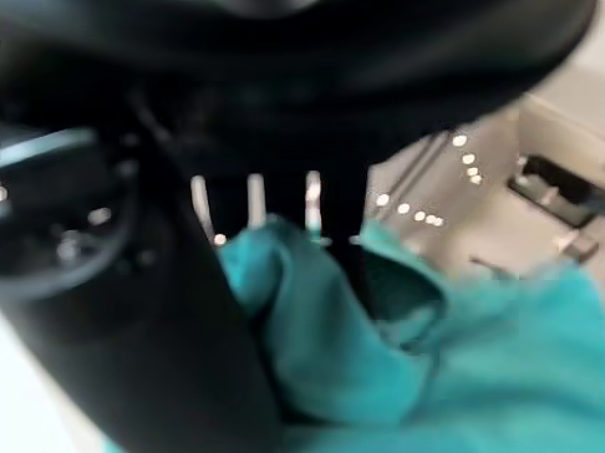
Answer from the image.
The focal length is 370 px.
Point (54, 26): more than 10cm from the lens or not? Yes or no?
No
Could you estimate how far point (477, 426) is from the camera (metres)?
0.106m
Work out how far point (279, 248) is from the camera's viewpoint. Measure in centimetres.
9.0cm
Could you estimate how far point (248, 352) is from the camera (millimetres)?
77mm
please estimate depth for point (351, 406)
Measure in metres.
0.096m
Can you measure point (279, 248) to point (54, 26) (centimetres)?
5.7cm
